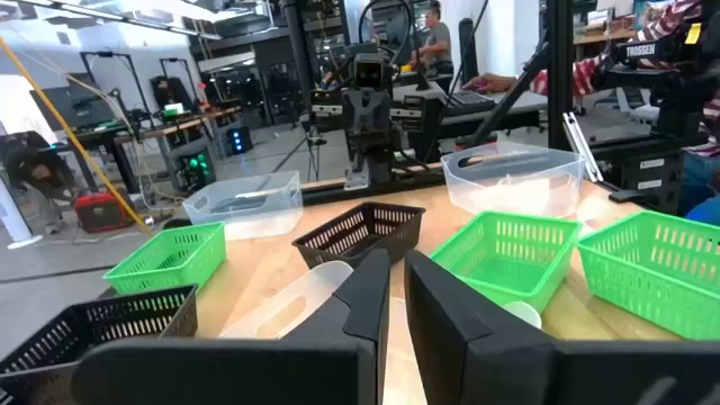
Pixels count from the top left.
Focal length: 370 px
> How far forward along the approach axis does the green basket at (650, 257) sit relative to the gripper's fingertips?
243 mm forward.
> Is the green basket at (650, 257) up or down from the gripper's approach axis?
Down.
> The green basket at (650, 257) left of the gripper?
no
